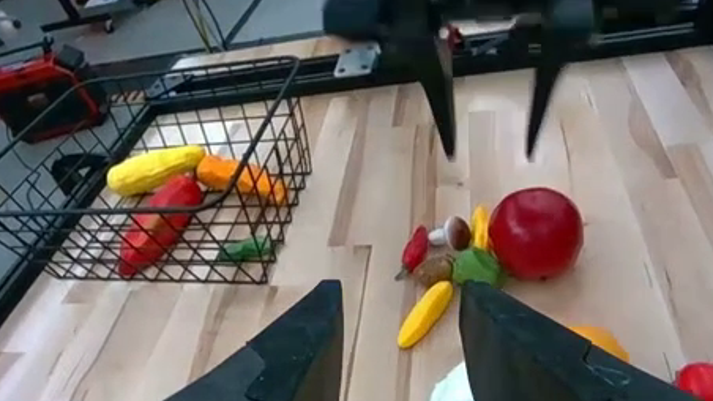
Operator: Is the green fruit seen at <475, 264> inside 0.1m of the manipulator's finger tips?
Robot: no
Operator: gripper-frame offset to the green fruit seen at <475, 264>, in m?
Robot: 0.080 right; 0.115 down; 0.256 forward
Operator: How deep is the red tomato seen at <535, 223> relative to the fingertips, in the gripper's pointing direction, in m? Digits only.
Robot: 0.247
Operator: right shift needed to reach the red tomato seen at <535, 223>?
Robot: yes
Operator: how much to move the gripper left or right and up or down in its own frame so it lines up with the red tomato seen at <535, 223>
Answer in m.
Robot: 0.118 right; 0.078 down
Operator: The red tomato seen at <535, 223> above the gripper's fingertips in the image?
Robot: yes
